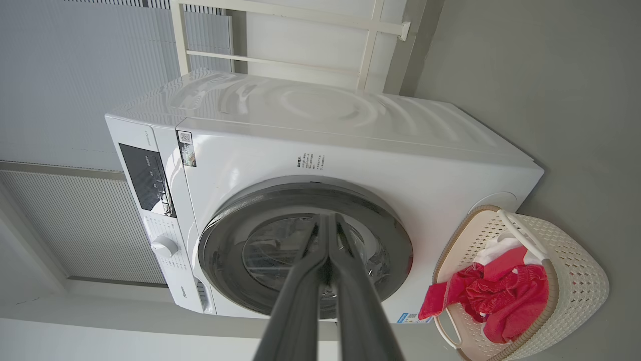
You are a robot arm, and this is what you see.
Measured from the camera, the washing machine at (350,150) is 43.4 centimeters away.
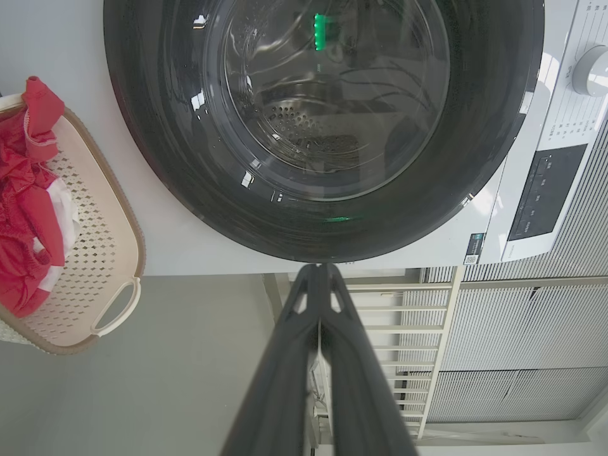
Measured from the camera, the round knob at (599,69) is 33.5 centimeters away.
